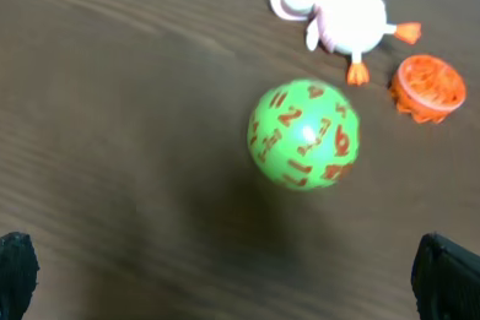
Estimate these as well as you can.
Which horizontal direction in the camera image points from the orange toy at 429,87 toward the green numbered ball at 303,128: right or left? left
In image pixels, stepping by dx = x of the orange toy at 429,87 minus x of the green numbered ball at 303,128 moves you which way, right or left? right
